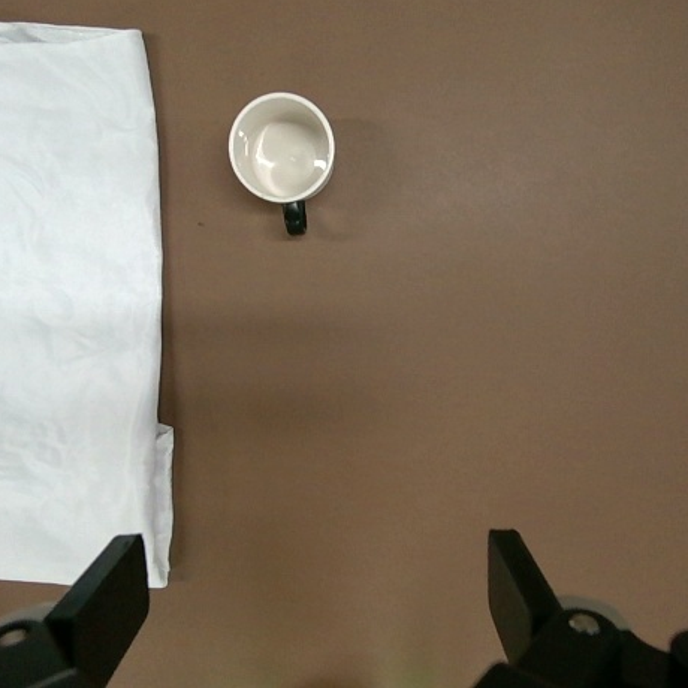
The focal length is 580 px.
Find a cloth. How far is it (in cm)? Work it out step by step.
Position in the image: (21, 447)
Endpoints: (23, 24), (23, 579)
Apparent size = 579 − 24 = 555 px
Actual size ≈ 59.5 cm
Depth = focal length × actual size / apparent size = 580 × 59.5 / 555 = 62.2 cm
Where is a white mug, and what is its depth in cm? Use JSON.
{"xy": [281, 135], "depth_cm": 58.7}
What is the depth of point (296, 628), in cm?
67.4
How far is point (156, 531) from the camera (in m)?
0.64
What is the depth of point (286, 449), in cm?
64.1
